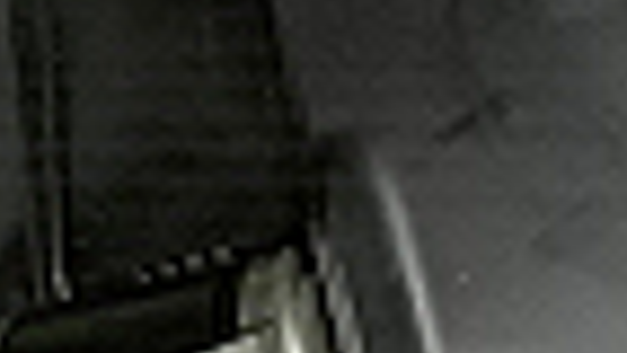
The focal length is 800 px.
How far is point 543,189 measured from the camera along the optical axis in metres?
0.408

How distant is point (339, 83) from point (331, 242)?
91mm

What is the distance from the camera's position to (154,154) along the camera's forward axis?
0.502 m

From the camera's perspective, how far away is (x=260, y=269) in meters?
0.374

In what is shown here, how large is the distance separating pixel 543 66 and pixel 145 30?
25.3 centimetres

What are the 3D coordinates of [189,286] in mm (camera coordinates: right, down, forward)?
(-60, 52, 383)

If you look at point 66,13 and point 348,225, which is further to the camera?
point 66,13

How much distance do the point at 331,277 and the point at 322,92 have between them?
4.23 inches

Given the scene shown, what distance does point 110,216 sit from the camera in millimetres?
506

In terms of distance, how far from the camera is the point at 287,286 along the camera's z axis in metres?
0.365

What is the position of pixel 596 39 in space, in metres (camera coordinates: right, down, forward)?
(0.140, -0.070, 0.411)

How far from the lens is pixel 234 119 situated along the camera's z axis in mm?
485

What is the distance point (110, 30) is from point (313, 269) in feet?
0.782

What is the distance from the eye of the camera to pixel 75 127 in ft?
1.719

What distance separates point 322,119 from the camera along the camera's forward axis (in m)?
0.444

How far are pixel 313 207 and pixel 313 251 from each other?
3.0 cm

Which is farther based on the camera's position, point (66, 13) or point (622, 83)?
point (66, 13)

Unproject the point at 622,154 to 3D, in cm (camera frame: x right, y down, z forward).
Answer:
(14.7, -1.2, 40.1)

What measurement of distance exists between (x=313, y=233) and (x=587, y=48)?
0.545 ft

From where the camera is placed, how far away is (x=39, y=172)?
0.515m
